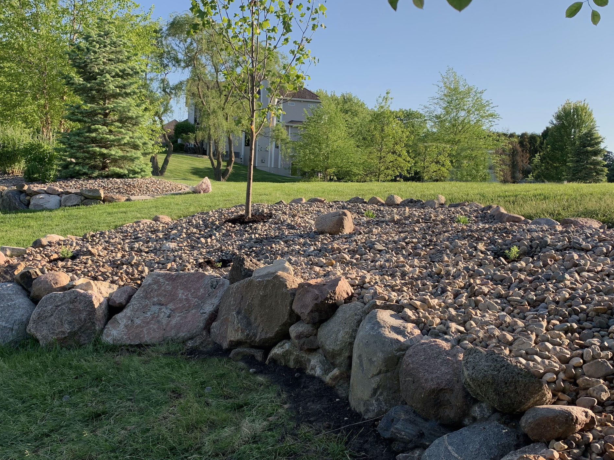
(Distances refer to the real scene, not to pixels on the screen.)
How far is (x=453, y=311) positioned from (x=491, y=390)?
894 millimetres

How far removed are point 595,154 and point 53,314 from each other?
32.5m

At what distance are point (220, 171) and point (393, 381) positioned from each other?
24.3 m

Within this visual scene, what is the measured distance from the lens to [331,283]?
10.8 ft

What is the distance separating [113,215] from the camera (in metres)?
8.49

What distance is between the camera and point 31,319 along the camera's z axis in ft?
13.1

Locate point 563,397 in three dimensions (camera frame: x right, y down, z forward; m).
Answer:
(1.10, 0.72, 2.11)

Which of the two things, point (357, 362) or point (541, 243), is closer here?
point (357, 362)

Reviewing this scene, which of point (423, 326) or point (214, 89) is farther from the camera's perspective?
point (214, 89)

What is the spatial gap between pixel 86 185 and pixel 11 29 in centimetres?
856

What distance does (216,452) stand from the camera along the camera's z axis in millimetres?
2383

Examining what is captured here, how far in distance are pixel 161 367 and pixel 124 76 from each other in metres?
11.9

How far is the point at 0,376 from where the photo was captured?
3372mm

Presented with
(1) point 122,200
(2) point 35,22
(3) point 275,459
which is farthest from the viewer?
(2) point 35,22

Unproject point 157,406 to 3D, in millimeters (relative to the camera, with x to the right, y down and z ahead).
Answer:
(-885, 1043, 2840)

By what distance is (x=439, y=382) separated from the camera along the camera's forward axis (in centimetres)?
233

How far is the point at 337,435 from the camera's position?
246 centimetres

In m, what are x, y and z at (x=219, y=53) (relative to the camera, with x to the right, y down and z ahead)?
(-1.13, -2.28, 6.47)

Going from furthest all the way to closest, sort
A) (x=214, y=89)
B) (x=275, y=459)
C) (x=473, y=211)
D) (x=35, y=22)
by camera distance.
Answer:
(x=214, y=89)
(x=35, y=22)
(x=473, y=211)
(x=275, y=459)

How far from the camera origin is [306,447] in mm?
2380

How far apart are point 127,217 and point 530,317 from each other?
6793 millimetres

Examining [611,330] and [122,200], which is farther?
[122,200]

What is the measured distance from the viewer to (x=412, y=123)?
31580 millimetres
